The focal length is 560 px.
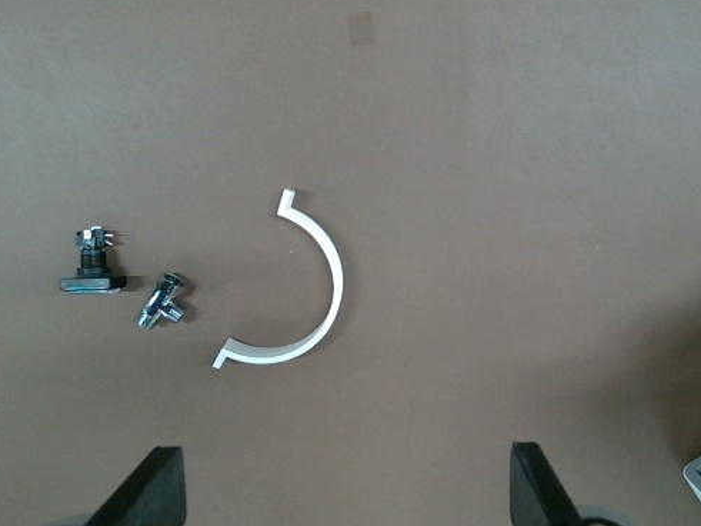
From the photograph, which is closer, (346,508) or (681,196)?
(681,196)

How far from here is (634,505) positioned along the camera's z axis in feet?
1.94

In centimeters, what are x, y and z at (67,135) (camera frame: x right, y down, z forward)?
(-27.6, -12.6, 55.4)

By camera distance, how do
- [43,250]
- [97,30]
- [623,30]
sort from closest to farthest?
[623,30] → [97,30] → [43,250]

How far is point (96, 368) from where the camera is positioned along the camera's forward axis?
0.60 metres

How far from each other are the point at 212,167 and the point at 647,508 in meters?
0.59

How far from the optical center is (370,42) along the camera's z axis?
51.9 cm

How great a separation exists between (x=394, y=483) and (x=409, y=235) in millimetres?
272

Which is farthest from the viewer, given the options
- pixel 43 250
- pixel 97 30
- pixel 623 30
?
pixel 43 250

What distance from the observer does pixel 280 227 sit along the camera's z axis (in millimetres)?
558

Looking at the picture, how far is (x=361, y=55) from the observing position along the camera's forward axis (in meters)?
0.52

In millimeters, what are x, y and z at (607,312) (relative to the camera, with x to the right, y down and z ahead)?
(264, 51, 553)

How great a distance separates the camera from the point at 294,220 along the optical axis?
1.781 ft

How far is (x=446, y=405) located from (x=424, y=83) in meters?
0.33

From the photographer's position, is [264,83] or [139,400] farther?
[139,400]

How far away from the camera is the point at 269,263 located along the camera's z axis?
566 mm

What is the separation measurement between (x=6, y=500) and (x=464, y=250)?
22.34 inches

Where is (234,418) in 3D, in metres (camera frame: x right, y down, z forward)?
(-0.122, 0.164, 0.600)

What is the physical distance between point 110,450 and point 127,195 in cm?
27.8

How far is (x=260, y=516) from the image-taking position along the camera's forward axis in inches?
24.42

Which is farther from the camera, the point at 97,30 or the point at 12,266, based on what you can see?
the point at 12,266

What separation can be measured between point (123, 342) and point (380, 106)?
35.8 centimetres

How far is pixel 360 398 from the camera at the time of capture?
0.59m
